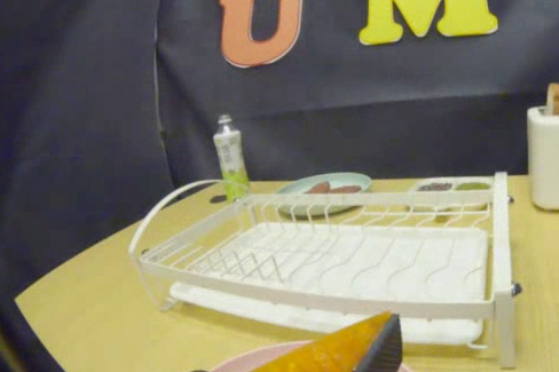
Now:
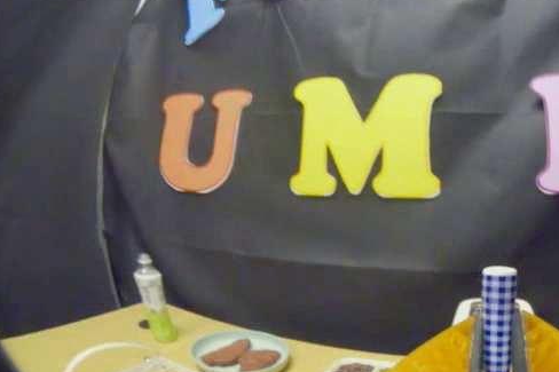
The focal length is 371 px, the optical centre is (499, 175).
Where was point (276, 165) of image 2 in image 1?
[344, 23]
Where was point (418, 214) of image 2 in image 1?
[480, 48]
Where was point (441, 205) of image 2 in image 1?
[500, 39]
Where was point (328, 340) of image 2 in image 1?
[402, 170]
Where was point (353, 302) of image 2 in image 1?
[424, 136]
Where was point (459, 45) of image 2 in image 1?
out of view
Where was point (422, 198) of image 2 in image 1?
[483, 34]
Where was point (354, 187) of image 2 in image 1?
[420, 30]
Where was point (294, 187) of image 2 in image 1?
[363, 38]
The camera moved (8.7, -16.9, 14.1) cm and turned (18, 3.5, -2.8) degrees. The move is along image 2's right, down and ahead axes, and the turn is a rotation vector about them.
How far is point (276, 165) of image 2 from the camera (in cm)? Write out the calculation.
In image 1: (344, 23)
Lens distortion: too large to triangulate
Depth by eye: about 75.3 cm
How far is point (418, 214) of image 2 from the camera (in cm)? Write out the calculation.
In image 1: (480, 48)
Lens distortion: too large to triangulate
Depth by eye: about 77.7 cm
